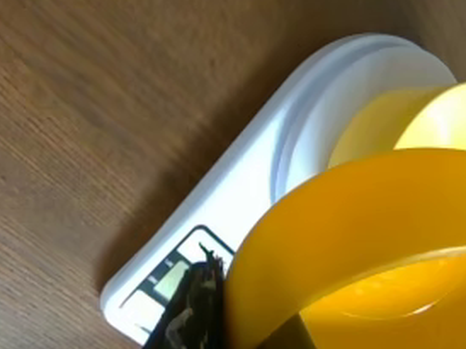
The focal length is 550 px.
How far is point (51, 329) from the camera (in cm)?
25.4
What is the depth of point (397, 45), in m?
0.298
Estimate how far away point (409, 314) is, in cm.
11.3
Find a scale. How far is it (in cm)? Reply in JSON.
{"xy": [366, 65], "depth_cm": 28.5}
